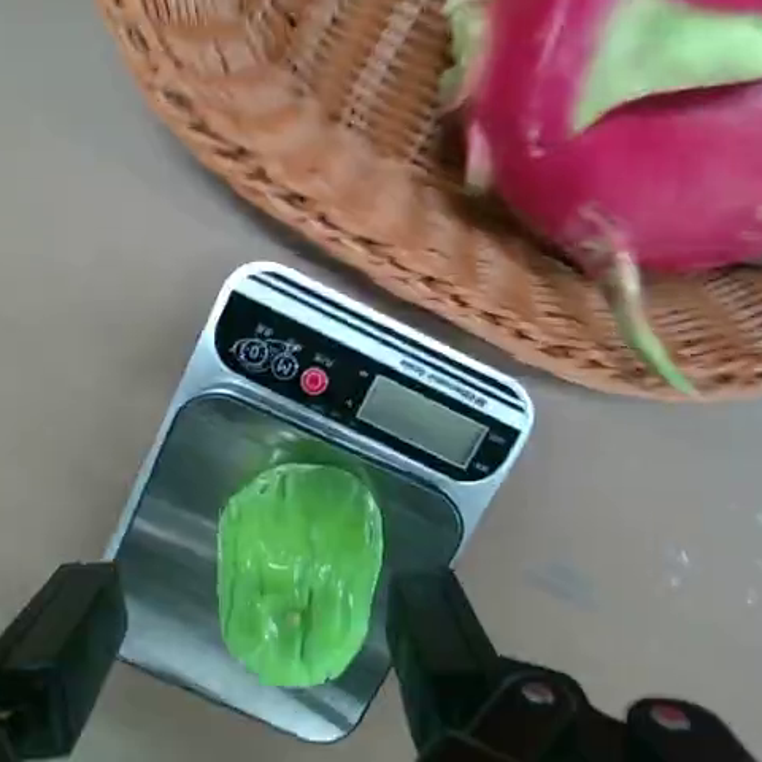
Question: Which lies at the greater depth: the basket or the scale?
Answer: The scale

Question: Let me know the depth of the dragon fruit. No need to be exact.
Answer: 6 in

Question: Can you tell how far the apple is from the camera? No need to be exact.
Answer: 8 in

